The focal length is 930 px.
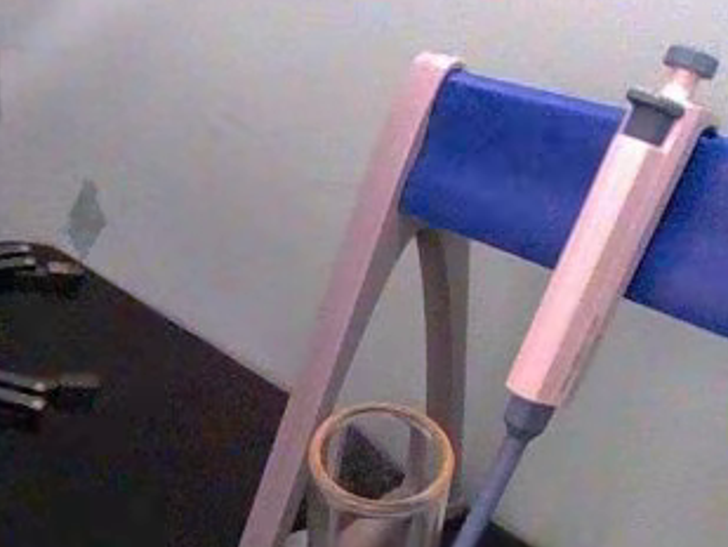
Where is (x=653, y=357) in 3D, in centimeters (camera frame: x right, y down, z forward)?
(14.9, 4.4, 48.7)

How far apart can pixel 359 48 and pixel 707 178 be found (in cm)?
31.6

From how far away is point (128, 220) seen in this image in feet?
2.723

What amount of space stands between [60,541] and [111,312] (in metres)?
0.335

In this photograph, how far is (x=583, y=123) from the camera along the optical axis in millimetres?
379

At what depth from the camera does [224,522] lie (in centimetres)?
51.9

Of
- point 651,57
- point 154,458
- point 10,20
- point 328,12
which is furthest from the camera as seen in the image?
point 10,20

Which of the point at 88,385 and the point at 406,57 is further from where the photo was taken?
the point at 406,57

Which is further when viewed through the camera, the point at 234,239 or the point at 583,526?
the point at 234,239

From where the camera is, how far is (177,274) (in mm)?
786

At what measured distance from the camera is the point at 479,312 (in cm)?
56.1

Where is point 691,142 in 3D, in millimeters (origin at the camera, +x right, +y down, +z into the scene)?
(114, -45, 335)

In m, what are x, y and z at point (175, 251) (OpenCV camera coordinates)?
(-0.160, -0.018, 0.784)

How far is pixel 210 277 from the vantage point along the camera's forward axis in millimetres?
753

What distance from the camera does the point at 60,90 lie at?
88.3cm

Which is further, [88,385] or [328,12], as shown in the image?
[328,12]

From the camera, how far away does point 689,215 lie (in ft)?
1.123

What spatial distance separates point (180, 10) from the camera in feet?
2.416

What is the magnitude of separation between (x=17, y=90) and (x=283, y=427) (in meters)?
0.640

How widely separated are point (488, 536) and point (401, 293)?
16.3 cm

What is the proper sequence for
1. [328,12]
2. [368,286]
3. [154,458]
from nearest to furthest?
[368,286], [154,458], [328,12]

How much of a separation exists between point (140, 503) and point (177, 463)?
50mm

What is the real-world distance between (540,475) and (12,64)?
2.287 feet
